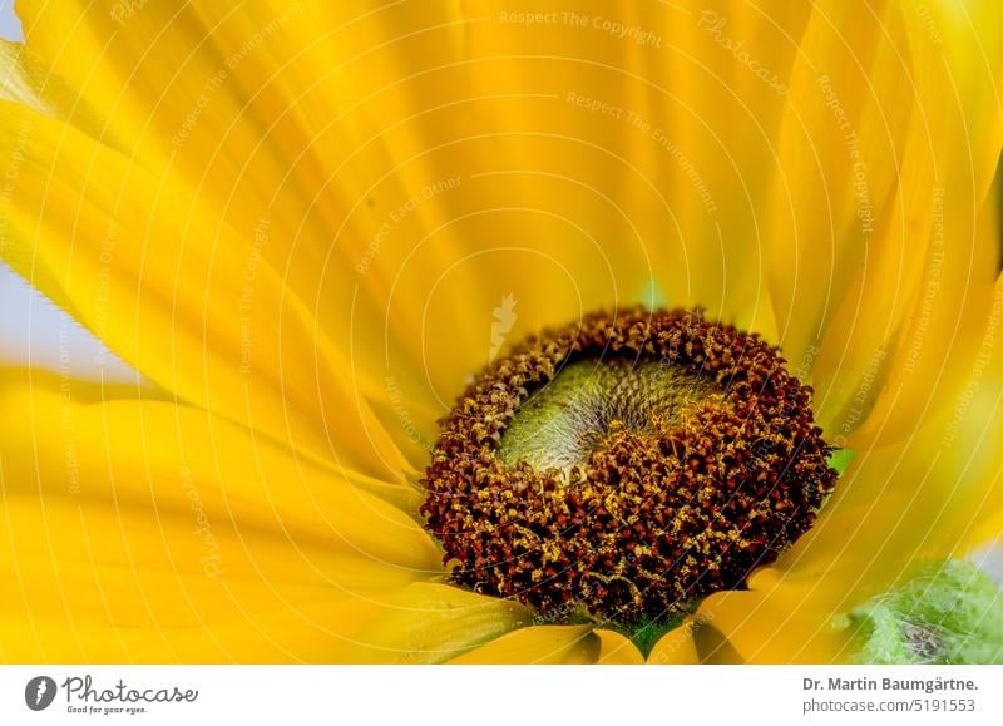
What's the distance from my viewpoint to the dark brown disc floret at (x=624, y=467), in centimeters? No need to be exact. 10
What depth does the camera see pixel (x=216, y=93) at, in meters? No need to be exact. 0.10
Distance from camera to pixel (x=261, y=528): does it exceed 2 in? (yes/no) yes
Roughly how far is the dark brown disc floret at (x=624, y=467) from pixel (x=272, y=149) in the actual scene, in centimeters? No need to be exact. 3
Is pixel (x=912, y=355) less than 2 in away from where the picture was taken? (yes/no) no
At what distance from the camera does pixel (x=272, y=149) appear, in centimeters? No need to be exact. 11
